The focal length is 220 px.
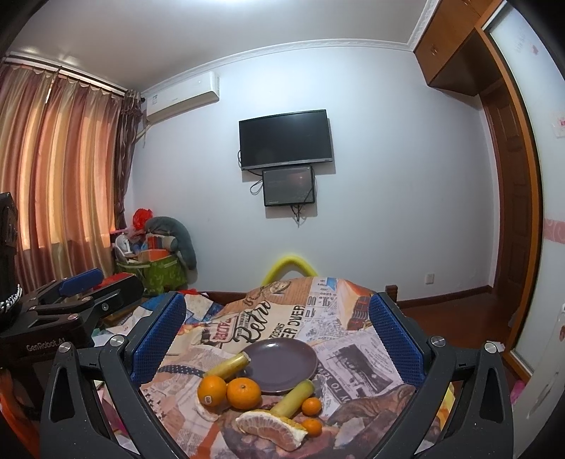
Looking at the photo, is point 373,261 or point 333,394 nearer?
point 333,394

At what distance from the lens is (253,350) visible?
50.1 cm

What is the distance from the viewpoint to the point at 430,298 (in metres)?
1.562

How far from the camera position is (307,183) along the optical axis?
160.3cm

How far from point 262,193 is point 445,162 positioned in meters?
1.652

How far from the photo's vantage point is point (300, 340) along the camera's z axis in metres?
0.568

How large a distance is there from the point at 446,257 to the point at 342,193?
3.744 ft

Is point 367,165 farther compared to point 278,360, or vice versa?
point 367,165

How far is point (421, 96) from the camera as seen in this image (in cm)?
135.6

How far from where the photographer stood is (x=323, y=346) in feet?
1.658

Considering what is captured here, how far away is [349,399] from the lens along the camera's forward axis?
0.308 meters

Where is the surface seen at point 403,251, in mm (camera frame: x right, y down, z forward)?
(1051, 142, 1590)

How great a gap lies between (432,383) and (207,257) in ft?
6.580

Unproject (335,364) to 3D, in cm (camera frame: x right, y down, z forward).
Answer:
(13.8, 30.3, 43.0)

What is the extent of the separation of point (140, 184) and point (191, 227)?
845 mm

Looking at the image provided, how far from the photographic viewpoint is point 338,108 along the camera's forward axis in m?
1.547

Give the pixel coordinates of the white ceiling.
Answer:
[148, 32]
